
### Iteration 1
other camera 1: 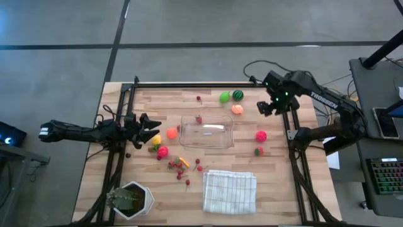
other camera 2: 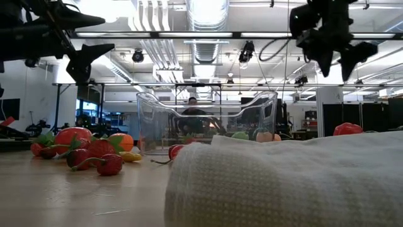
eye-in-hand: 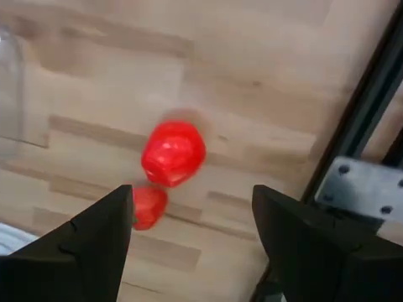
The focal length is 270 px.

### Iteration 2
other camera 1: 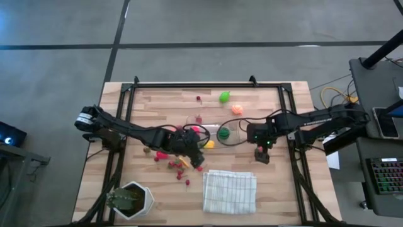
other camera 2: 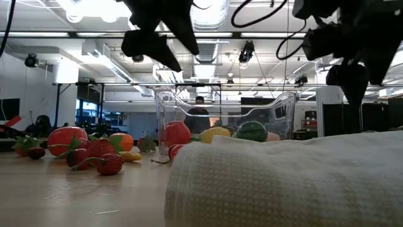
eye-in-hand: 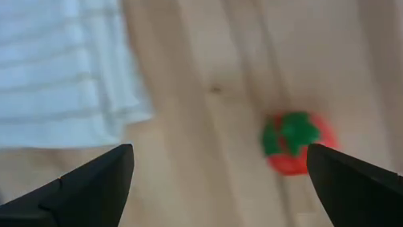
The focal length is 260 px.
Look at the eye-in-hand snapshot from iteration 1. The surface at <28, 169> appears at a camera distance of 30.1 cm.
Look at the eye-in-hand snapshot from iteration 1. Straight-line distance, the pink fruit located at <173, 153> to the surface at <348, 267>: 18.1 cm.
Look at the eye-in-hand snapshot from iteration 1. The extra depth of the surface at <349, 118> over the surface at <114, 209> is 17.0 cm.
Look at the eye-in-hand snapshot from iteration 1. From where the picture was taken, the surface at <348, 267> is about 6.3 cm away.
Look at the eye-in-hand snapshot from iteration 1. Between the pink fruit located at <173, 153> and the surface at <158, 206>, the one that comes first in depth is the pink fruit located at <173, 153>.
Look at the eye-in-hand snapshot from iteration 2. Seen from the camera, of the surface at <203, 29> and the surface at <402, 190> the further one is the surface at <203, 29>.
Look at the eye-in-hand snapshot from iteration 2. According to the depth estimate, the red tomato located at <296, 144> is 15.4 cm from the camera.
